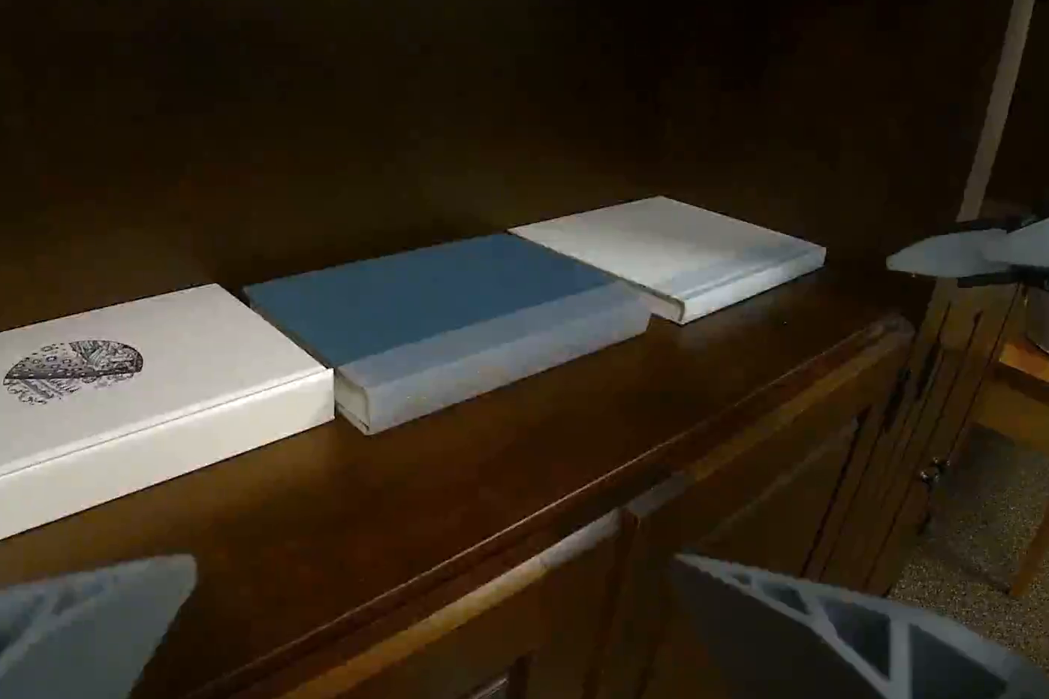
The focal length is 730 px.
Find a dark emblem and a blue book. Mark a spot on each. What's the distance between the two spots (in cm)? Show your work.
Dark emblem: pixel (54, 369), depth: about 38.7 cm
Blue book: pixel (428, 328), depth: about 44.9 cm
Offset in the image plane: about 20.7 cm
Depth offset = 44.9 - 38.7 = 6.2 cm
Distance = sqrt(offset in the image plane^2 + depth offset^2) = sqrt(20.7^2 + 6.2^2) = 21.6 cm
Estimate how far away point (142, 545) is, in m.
0.319
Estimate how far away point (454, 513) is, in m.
0.349
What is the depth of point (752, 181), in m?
0.708
